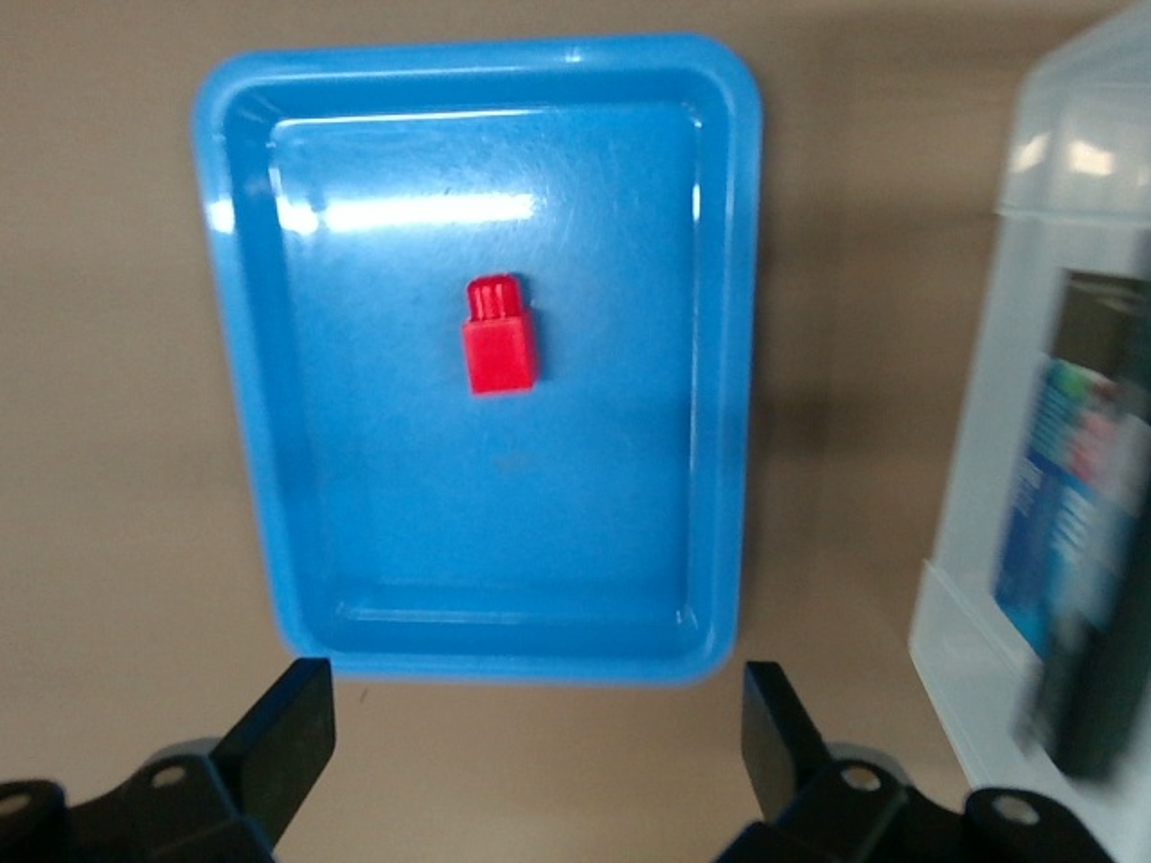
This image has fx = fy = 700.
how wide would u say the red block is 3.4 centimetres
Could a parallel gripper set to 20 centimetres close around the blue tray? Nope
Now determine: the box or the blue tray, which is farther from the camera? The blue tray
